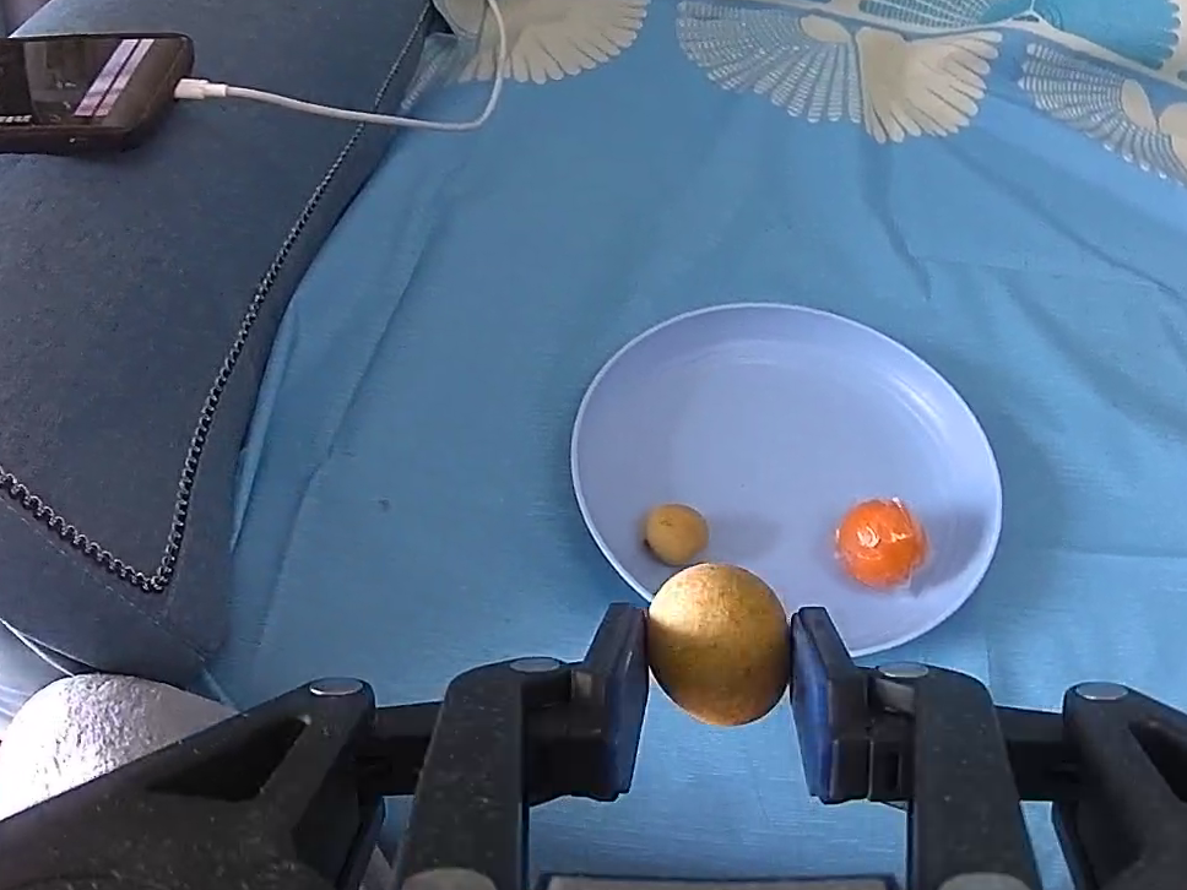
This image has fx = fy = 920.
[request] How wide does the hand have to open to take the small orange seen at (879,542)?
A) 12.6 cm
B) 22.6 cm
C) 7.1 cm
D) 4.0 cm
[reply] D)
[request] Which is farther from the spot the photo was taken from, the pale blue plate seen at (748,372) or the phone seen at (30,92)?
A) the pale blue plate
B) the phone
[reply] A)
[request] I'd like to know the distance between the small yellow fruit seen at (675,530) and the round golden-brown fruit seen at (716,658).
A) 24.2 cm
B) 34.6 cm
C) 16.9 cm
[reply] A)
